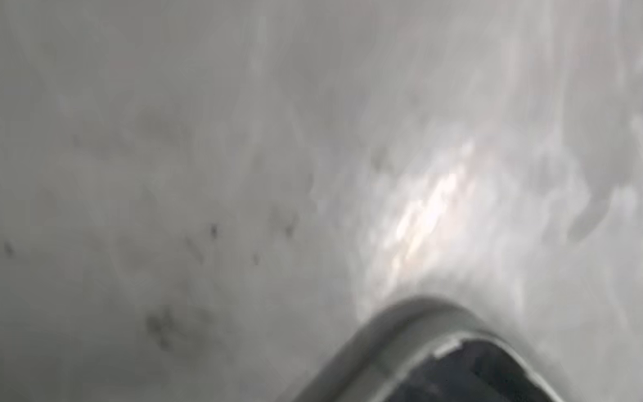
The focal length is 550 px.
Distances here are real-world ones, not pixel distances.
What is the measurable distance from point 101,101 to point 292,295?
0.111 ft

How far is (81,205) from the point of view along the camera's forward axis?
6.4 cm

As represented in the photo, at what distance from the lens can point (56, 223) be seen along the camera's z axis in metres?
0.06

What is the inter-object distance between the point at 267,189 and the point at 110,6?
0.03 meters

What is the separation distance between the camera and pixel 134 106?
0.209ft

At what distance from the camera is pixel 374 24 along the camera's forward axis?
0.234 ft

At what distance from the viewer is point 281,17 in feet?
0.22

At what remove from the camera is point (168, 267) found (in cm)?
6.9

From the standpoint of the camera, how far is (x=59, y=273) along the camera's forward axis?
2.52 inches

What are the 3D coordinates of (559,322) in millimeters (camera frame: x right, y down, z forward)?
(37, 19, 91)

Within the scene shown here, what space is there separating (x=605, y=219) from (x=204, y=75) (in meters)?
0.06

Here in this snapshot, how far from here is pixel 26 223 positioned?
62mm

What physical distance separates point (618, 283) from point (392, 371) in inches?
1.53

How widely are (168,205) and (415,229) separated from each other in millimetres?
34

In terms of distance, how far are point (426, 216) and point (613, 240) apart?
0.103ft

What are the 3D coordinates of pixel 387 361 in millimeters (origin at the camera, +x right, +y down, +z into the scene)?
(9, 22, 81)

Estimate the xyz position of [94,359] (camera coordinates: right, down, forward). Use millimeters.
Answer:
(-30, 20, 68)

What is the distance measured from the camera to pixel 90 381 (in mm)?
68
